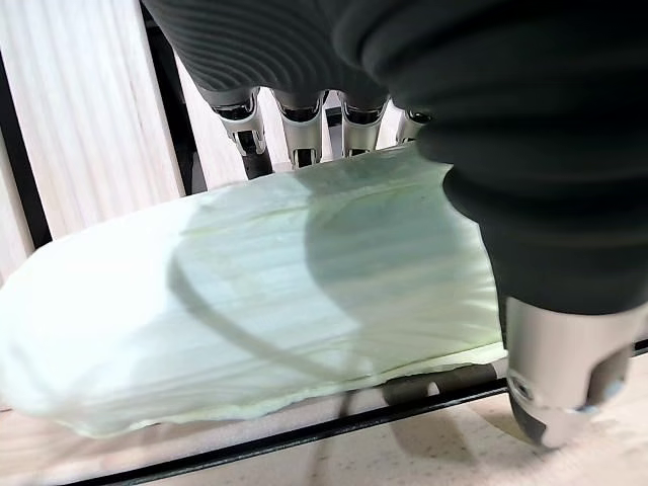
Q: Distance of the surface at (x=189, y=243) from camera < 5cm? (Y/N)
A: N
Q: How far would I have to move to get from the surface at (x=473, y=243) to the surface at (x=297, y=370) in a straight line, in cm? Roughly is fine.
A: 6cm
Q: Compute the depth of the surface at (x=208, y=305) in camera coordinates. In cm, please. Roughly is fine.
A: 8cm
